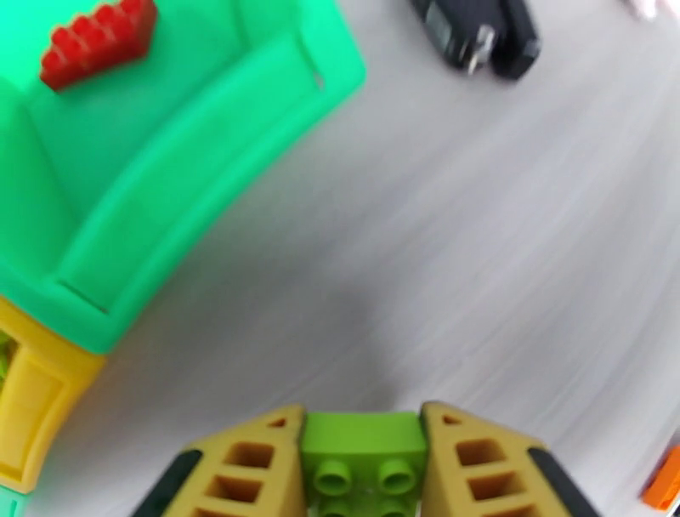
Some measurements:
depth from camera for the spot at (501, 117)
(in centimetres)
~13.2 cm.

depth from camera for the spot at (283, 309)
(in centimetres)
~11.8 cm.

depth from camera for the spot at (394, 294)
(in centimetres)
~12.2 cm.

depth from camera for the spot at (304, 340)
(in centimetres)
~11.8 cm.

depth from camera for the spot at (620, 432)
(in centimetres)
~12.5 cm.

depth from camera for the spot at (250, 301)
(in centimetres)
~11.7 cm.

